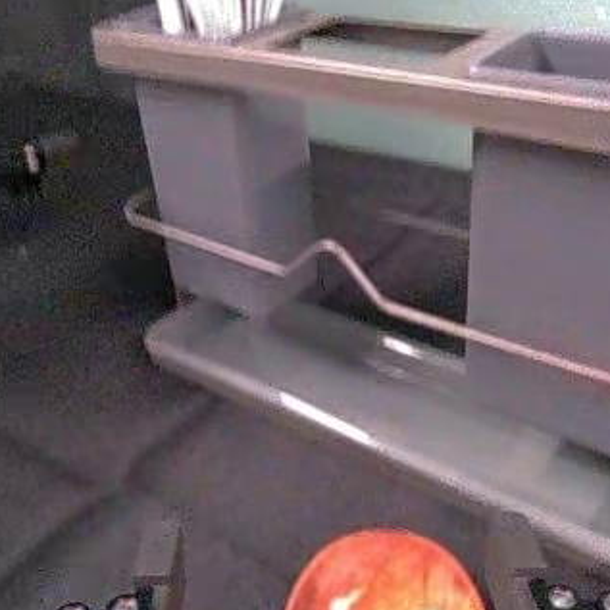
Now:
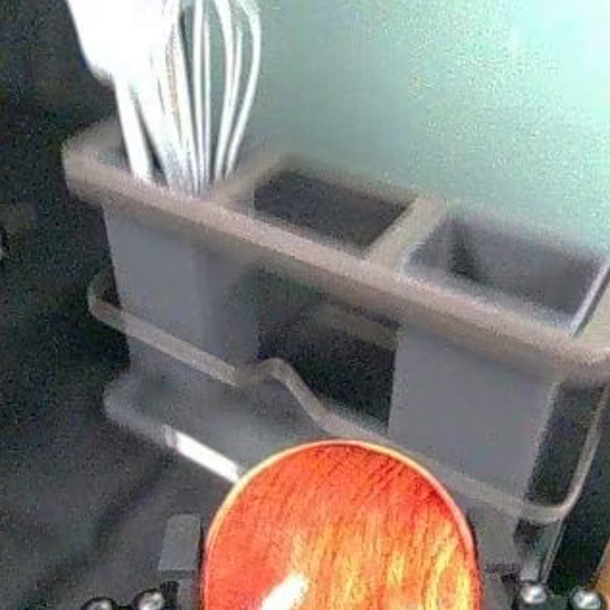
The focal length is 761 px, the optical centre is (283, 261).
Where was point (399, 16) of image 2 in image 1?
out of view
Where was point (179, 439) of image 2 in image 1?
[232, 379]
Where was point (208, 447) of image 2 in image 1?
[261, 381]
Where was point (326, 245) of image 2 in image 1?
[380, 59]
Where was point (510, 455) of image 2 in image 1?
out of view
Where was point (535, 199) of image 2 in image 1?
out of view
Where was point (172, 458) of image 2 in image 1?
[220, 396]
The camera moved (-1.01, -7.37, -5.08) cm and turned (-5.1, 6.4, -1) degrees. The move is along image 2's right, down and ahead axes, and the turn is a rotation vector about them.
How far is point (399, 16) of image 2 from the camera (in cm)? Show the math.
In image 1: out of view, so can't triangulate
Estimated depth ≈ 81.6 cm
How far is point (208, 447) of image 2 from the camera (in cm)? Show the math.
In image 1: (261, 381)
Lens distortion: small
Without the rotation = (261, 381) rotated by (5.1, -6.4, 1) degrees = (174, 312)
Parallax in y = 312 − 447 = -135 px
Pixels from centre = 312 − 261 = 51 px
Depth = (focal length × move down − pixels from centre × move ahead) / parallax = (761 × (-7.37) − 51 × (-5.08)) / (-135) = (-5608.57 − (-259.08)) / (-135) = -5349.49 / (-135) = 39.6 cm
